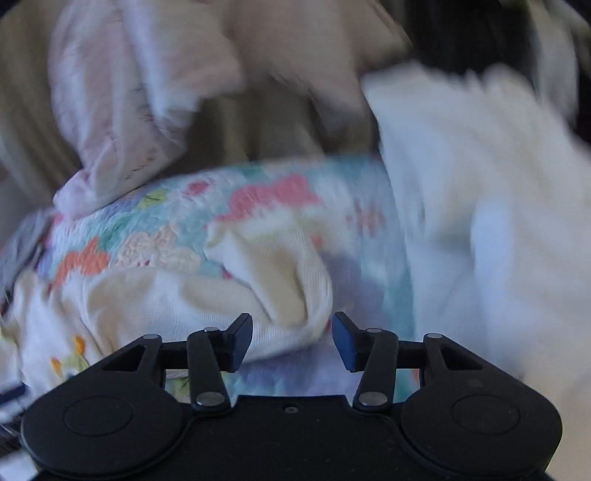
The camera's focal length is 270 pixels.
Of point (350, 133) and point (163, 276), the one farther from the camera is point (350, 133).
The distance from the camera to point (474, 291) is 6 in.
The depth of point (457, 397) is 2 in.
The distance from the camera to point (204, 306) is 10 in.
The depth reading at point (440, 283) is 8 in.
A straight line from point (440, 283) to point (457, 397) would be 6 in long.
